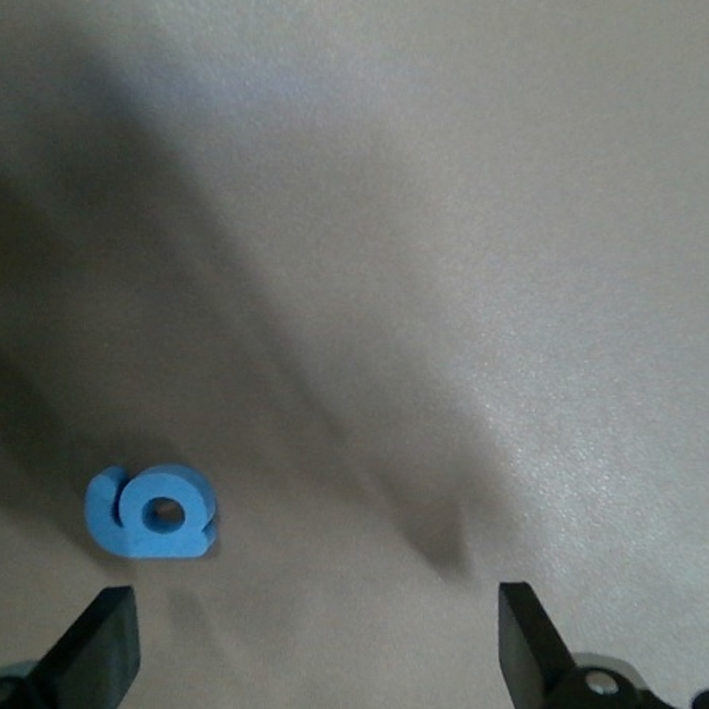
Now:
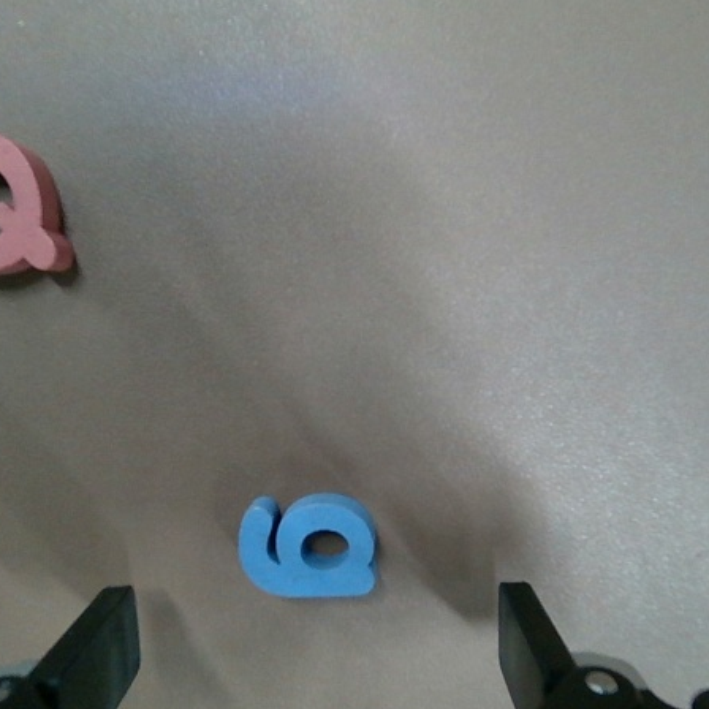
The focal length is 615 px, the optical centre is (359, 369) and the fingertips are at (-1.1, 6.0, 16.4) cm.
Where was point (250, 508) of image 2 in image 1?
[97, 476]
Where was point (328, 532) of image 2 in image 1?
[166, 499]
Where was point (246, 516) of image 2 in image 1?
[91, 483]
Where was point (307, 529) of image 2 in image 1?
[147, 496]
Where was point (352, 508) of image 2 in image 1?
[187, 479]
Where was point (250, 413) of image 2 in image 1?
[126, 390]
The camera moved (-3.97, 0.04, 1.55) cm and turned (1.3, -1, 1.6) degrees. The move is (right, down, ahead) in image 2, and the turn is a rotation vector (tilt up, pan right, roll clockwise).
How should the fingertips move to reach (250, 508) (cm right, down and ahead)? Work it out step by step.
Match in image 1: (97, 476)
Lens distortion: small
Without the rotation = (97, 476) rotated by (-1.3, 1, -1.6) degrees = (112, 497)
Shift in x = 112 − 250 = -138 px
Pixels from centre = 112 − 359 = -247 px
Depth = (focal length × move right − pixels from centre × move ahead) / shift = (615 × (-3.97) − (-247) × 1.55) / (-138) = (-2441.55 − (-382.85)) / (-138) = -2058.7 / (-138) = 14.9 cm
Right of the camera = (x − centre x) × depth / focal length = (250 − 359) × 14.9 / 615 = -2.6 cm
Down from the camera = (y − centre y) × depth / focal length = (508 − 369) × 14.9 / 615 = 3.4 cm
From the fingertips = (right, down, depth) − fingertips = (-2.6, 3.4, 14.9) − (-1.1, 6.0, 16.4) = (-1.5, -2.6, -1.5) cm
Is that point where the fingertips would close? no
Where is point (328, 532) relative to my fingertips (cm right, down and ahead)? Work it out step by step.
Match in image 1: (166, 499)
Lens distortion: small
Without the rotation = (166, 499) rotated by (-1.3, 1, -1.6) degrees = (181, 518)
Shift in x = 181 − 328 = -147 px
Pixels from centre = 181 − 359 = -178 px
Depth = (focal length × move right − pixels from centre × move ahead) / shift = (615 × (-3.97) − (-178) × 1.55) / (-147) = (-2441.55 − (-275.9)) / (-147) = -2165.65 / (-147) = 14.7 cm
Right of the camera = (x − centre x) × depth / focal length = (328 − 359) × 14.7 / 615 = -0.7 cm
Down from the camera = (y − centre y) × depth / focal length = (532 − 369) × 14.7 / 615 = 3.9 cm
From the fingertips = (right, down, depth) − fingertips = (-0.7, 3.9, 14.7) − (-1.1, 6.0, 16.4) = (0.4, -2.1, -1.7) cm
Is that point where the fingertips would close? no
